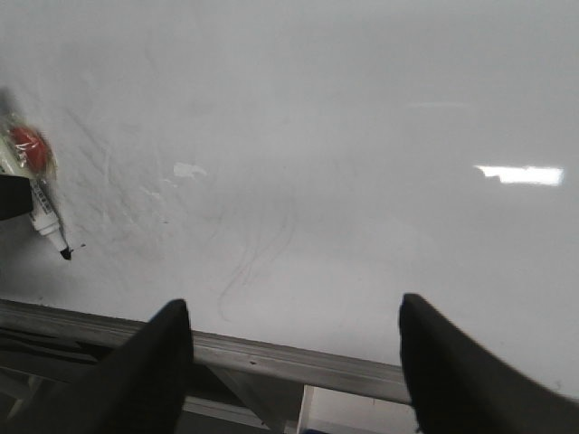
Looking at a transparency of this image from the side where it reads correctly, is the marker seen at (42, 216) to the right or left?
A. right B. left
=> B.
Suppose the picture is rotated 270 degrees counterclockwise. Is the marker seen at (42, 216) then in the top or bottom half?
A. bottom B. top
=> B.
